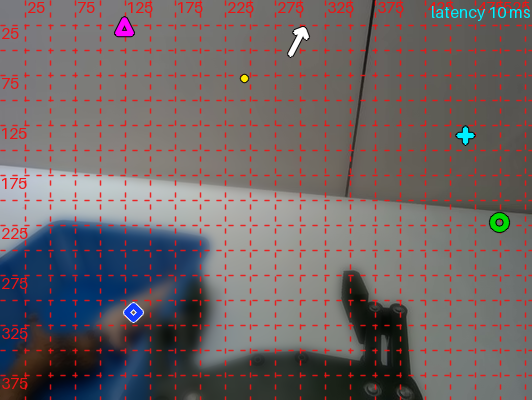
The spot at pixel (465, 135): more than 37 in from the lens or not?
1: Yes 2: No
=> 2
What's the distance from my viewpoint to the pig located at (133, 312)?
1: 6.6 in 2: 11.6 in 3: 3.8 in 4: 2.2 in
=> 2
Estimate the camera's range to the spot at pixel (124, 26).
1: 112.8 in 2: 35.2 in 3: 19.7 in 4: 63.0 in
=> 3
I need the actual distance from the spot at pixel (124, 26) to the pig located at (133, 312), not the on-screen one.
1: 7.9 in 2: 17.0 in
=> 2
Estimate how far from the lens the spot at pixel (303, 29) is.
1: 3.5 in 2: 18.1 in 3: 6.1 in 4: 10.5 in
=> 2
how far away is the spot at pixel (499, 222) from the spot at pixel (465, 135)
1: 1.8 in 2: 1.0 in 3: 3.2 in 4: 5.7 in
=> 4
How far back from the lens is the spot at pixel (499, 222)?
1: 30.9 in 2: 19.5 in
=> 2
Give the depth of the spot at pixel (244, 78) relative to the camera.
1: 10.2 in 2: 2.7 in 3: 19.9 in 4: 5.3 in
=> 3
